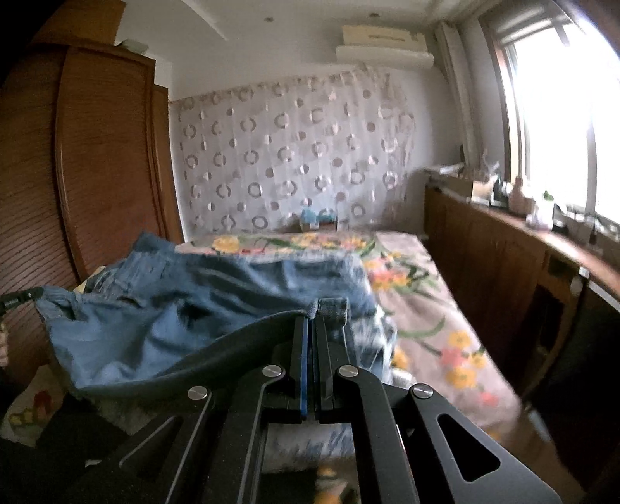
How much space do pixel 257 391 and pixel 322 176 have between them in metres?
2.241

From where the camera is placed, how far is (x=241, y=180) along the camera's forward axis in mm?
2182

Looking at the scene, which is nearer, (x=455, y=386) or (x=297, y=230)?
(x=455, y=386)

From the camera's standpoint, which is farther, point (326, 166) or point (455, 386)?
point (326, 166)

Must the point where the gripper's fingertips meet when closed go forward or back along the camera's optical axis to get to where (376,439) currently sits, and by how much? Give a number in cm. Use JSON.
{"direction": "back", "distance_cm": 8.2}

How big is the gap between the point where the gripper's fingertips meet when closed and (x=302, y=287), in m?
0.245

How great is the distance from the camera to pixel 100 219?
34.66 inches

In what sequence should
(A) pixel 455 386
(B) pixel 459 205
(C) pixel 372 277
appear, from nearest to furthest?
(A) pixel 455 386, (C) pixel 372 277, (B) pixel 459 205

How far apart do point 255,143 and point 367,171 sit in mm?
1083

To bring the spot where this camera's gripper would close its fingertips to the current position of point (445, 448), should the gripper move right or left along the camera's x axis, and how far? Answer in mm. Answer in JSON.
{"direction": "right", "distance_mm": 35}

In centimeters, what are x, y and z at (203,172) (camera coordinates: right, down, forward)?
(-104.2, -97.8, 217.8)

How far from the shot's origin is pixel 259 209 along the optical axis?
227.9 centimetres

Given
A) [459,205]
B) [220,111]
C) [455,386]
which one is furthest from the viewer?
[220,111]

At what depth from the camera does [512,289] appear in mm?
926

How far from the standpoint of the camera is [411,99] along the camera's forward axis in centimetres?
170.3

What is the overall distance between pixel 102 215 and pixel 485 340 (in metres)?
2.229

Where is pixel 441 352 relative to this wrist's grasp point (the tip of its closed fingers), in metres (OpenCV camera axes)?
(0.353, 0.183, 0.403)

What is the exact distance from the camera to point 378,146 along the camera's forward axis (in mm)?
1925

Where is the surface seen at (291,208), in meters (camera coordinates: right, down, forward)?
(-0.138, -0.566, 2.261)

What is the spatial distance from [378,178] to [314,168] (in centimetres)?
59.1

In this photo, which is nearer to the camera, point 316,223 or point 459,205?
point 459,205

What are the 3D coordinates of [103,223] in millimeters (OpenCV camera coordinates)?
(-1039, -227, 904)

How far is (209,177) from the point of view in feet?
7.196

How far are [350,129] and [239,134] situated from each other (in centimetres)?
104.6

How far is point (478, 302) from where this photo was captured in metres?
1.231

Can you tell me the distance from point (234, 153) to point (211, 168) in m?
0.290

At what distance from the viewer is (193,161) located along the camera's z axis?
84.32 inches
